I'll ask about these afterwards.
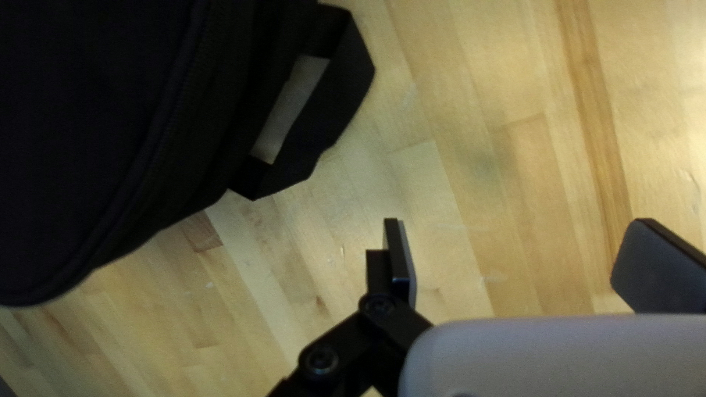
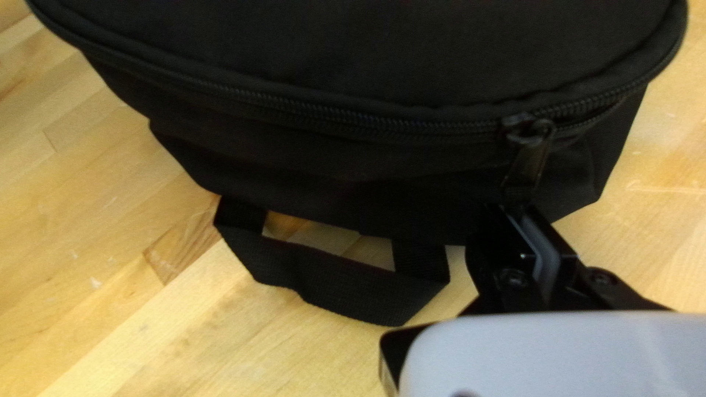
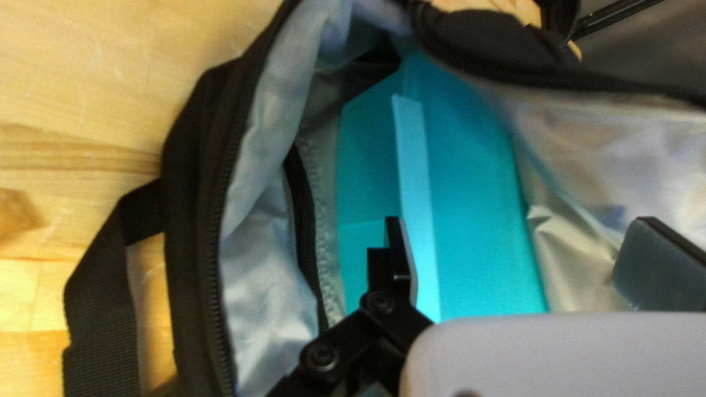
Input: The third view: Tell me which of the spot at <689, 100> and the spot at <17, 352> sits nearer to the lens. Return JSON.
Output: {"result": "spot at <689, 100>"}
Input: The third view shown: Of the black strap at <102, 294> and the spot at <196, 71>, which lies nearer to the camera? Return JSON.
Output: {"result": "black strap at <102, 294>"}
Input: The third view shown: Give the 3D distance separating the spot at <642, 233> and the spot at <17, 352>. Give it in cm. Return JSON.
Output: {"result_cm": 24.0}
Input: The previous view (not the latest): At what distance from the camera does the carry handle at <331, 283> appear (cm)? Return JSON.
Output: {"result_cm": 17.8}
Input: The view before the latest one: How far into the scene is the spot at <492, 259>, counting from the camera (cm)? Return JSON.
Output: {"result_cm": 13.1}
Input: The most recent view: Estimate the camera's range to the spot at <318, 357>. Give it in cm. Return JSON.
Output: {"result_cm": 9.4}
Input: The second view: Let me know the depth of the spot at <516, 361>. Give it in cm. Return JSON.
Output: {"result_cm": 7.1}
